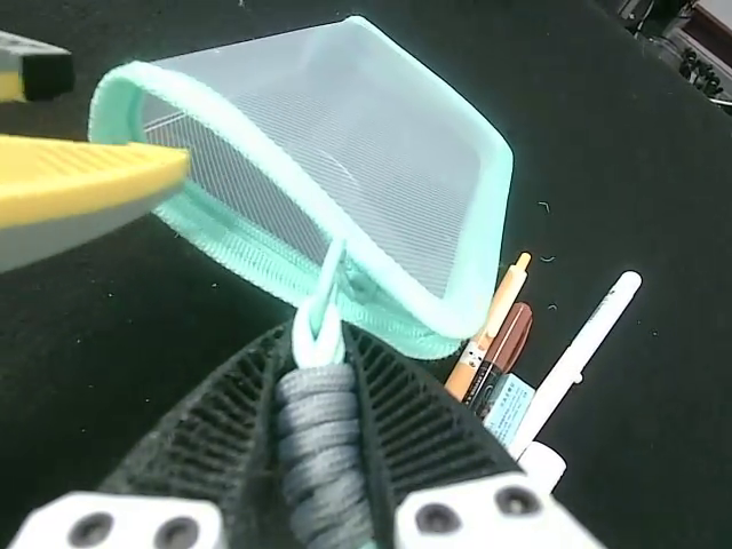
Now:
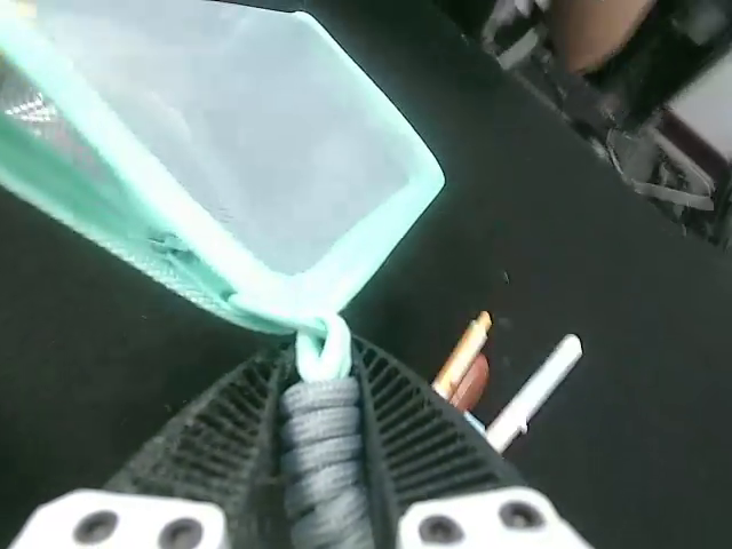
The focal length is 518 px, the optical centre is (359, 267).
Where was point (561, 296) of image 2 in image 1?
[615, 226]
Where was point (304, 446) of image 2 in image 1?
moved
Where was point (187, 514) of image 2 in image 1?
on the gripper
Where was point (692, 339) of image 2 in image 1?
out of view
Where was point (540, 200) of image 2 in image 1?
[586, 111]
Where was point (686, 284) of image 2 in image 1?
out of view
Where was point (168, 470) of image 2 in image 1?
on the gripper
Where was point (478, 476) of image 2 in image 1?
on the gripper
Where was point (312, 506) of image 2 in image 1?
moved
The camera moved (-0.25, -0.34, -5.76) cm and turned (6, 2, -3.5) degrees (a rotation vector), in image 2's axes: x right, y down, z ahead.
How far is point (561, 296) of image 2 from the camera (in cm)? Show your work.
In image 1: (615, 226)
Lens distortion: small
Corrected for the turn = (615, 226) rotated by (-6, -2, 3.5) degrees = (593, 295)
Disparity in x = 593 − 561 = 32 px
Pixels from centre = 593 − 359 = 234 px
Depth = (focal length × move right − pixels from centre × move ahead) ÷ disparity = (518 × (-0.25) − 234 × (-5.76)) ÷ 32 = (-129.5 − (-1347.84)) ÷ 32 = 1218.34 ÷ 32 = 38.1 cm
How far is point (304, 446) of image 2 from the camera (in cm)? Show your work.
In image 1: it moved, so can't triangulate
Depth ≈ 10.3 cm
